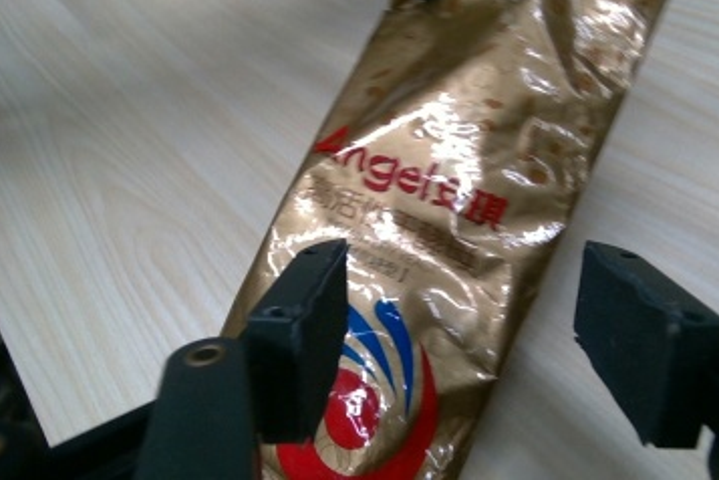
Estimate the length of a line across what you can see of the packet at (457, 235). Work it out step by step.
Actual size ≈ 8.6 cm
Opposite edges: (303, 166), (542, 273)
Size in pixels = √((542 - 303)² + (273 - 166)²) = 262 px
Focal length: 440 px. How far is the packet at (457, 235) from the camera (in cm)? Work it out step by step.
Distance from the camera = focal length · actual size / size in pixels = 440 · 8.6 / 262 = 14.4 cm
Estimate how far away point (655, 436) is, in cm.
7.0
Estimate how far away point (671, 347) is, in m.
0.066
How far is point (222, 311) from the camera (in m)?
0.170
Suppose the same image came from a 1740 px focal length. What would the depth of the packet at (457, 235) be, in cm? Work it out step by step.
Distance from the camera = focal length · actual size / size in pixels = 1740 · 8.6 / 262 = 57.1 cm
